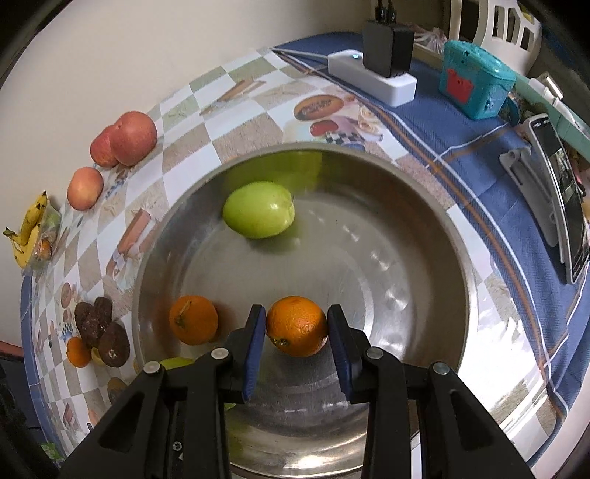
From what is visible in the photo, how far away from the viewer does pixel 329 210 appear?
0.534 feet

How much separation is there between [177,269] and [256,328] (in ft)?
0.342

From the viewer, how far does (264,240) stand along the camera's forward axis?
16.8cm

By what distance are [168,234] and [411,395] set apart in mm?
184

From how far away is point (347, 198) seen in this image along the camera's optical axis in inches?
6.20

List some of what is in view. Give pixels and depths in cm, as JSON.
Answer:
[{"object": "orange", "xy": [193, 318], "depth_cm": 13.1}, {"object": "power strip", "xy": [372, 75], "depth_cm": 17.6}, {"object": "steel bowl", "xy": [423, 265], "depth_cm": 12.9}, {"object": "green fruit", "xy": [259, 210], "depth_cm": 14.2}]

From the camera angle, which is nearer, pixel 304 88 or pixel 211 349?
pixel 211 349

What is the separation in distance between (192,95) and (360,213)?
335mm

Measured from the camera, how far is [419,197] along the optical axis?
0.121m

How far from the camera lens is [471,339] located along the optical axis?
0.090 m

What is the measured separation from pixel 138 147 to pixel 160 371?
0.288 meters

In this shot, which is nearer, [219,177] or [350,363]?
[350,363]

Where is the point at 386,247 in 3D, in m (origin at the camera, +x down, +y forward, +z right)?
(-0.004, 0.146, 0.063)

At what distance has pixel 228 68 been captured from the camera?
0.273 m

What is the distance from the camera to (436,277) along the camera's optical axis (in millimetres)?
120

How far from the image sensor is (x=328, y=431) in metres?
0.114

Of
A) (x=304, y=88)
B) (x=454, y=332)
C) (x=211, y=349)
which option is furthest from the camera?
(x=304, y=88)

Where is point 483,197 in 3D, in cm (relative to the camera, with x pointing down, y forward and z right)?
(-4.7, 13.6, 15.9)
